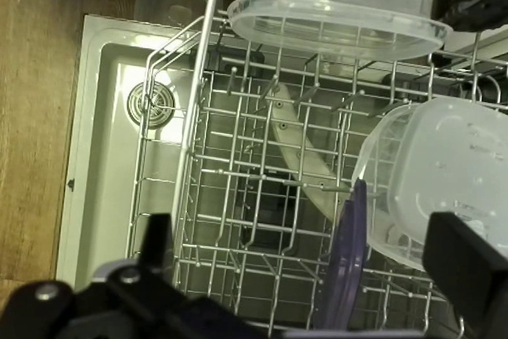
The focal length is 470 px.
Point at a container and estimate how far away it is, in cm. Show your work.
Location: (343, 6)
Opposite edges: (228, 8), (430, 8)
Apparent size = 430 - 228 = 202 px
Real size: about 14.7 cm
Distance from the camera = focal length * real size / apparent size = 470 * 14.7 / 202 = 34.2 cm
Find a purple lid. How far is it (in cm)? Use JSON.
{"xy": [349, 247], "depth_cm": 36.7}
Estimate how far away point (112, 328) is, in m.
0.112
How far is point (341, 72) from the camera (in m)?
0.843
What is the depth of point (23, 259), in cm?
103.9
